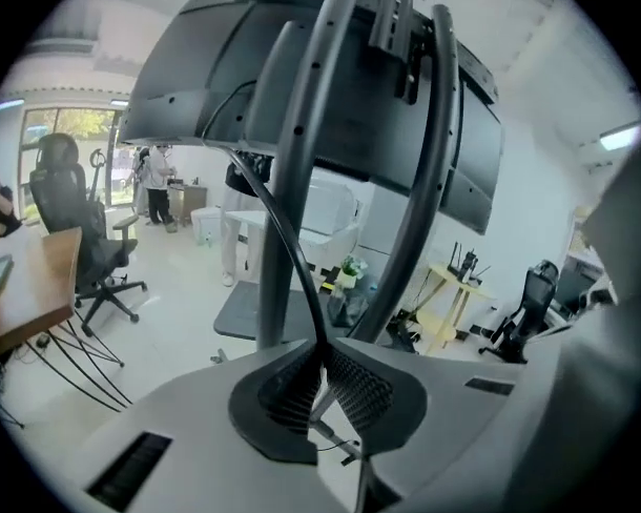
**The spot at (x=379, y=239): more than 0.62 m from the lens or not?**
yes

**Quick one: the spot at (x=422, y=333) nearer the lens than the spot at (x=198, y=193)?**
yes

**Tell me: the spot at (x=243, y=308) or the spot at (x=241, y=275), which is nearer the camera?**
spot at (x=243, y=308)

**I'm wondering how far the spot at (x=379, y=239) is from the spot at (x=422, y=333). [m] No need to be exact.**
1.1

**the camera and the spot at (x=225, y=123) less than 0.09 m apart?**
no

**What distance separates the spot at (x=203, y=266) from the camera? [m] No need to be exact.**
1.6

